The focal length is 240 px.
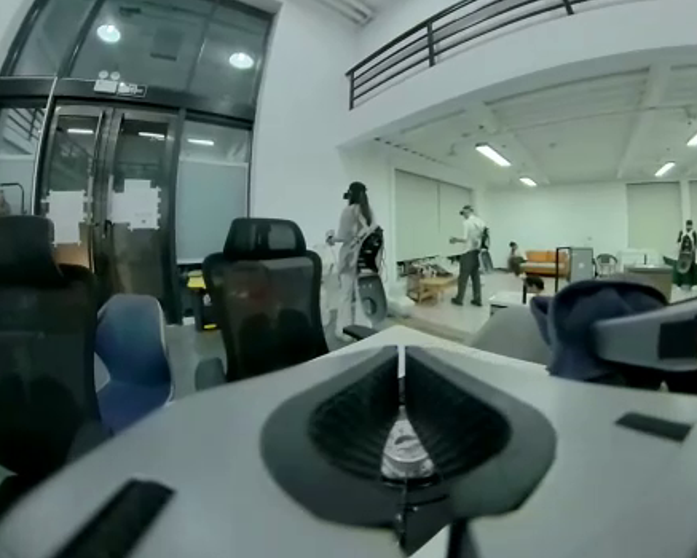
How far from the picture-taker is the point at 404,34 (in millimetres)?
1987

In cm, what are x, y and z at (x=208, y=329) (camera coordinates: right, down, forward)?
(-160.6, 60.8, 271.7)

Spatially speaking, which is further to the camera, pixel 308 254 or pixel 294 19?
pixel 294 19

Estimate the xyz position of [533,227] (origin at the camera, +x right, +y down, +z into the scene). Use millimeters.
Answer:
(4440, -1113, 4632)

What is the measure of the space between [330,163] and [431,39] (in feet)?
6.888

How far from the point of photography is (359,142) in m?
3.058

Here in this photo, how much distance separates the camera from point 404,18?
2.023 meters

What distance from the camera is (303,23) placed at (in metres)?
2.380

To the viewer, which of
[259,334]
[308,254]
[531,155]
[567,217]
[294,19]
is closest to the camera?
[259,334]

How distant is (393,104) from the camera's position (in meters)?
2.221

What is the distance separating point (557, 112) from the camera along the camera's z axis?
1.727 metres

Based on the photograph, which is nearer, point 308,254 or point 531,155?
point 308,254

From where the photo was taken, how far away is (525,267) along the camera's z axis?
15.537 feet

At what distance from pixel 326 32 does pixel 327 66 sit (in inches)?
25.32

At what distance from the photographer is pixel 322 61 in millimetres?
2716

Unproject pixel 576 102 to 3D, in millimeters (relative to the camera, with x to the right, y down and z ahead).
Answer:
(2467, -1878, 1429)

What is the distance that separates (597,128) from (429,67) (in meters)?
2.578

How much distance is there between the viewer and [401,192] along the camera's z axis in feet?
13.596

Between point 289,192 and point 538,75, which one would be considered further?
point 289,192

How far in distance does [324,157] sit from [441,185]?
298.0cm

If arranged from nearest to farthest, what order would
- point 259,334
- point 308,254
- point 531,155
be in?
point 259,334
point 308,254
point 531,155

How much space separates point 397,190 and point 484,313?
2585mm

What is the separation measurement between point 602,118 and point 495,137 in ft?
5.219
